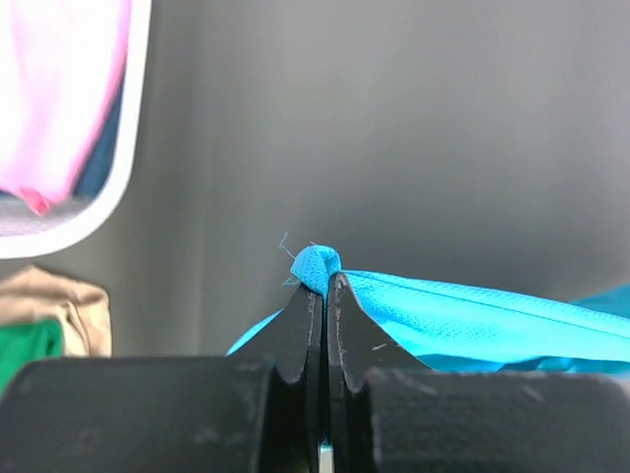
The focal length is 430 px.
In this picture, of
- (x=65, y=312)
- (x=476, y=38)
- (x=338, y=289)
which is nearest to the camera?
(x=338, y=289)

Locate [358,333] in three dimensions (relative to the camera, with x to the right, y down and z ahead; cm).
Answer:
(0.9, 2.0, 9.2)

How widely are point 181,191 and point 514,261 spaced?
0.351 metres

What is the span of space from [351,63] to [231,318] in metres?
0.264

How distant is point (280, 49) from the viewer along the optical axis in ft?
1.284

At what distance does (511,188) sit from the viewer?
0.457 meters

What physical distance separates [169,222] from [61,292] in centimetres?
10.3

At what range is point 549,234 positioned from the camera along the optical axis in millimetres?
473

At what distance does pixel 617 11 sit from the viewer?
469 millimetres

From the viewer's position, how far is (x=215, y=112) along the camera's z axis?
0.384m

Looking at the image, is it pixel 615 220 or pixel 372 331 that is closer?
pixel 372 331

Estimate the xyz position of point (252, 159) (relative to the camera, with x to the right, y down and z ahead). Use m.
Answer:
(-0.057, -0.070, 0.395)

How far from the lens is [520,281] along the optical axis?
0.469 m

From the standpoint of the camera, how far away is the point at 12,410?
33 mm

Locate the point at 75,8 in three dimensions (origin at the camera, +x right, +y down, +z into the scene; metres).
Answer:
(-0.174, -0.166, 0.311)

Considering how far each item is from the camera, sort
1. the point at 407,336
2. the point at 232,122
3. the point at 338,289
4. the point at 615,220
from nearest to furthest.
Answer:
the point at 338,289
the point at 407,336
the point at 232,122
the point at 615,220

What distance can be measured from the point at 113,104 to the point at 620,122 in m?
0.527

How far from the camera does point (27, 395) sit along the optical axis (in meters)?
0.034

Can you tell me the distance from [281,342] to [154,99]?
343mm

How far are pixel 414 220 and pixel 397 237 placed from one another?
24 millimetres

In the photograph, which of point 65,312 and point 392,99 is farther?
point 392,99

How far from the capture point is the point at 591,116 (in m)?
0.473

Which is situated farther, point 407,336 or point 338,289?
point 407,336
